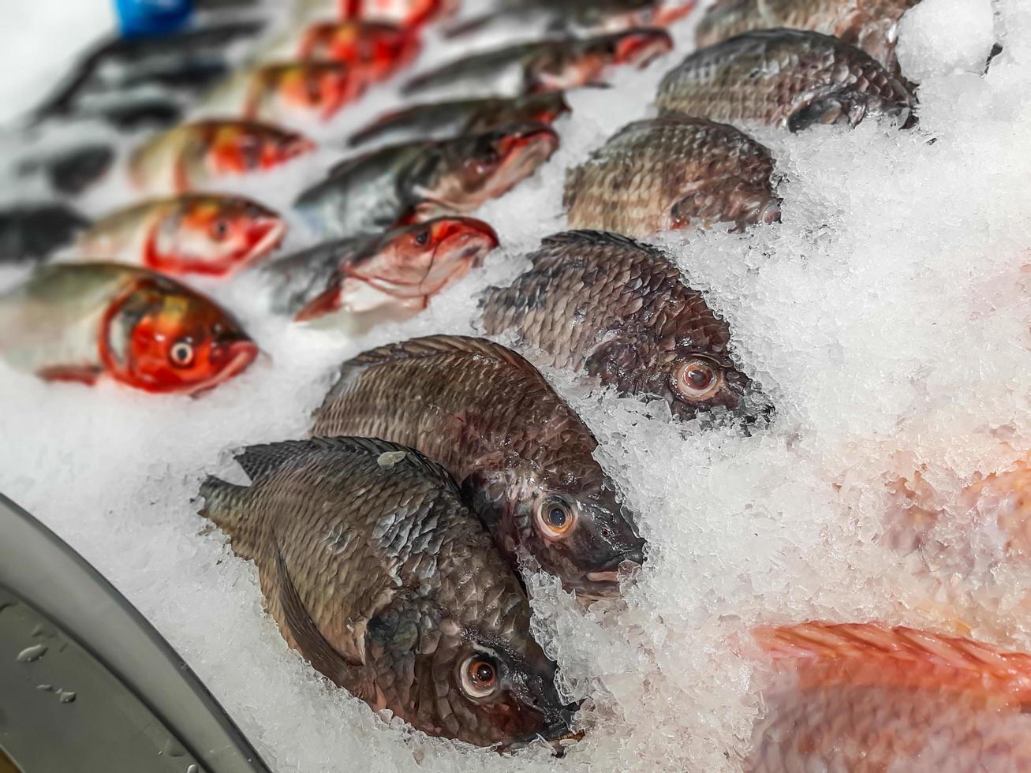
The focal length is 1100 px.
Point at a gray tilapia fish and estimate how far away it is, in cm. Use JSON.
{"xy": [390, 585], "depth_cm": 56.8}
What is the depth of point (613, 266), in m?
0.69
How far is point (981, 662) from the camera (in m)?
0.52
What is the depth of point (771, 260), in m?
0.68
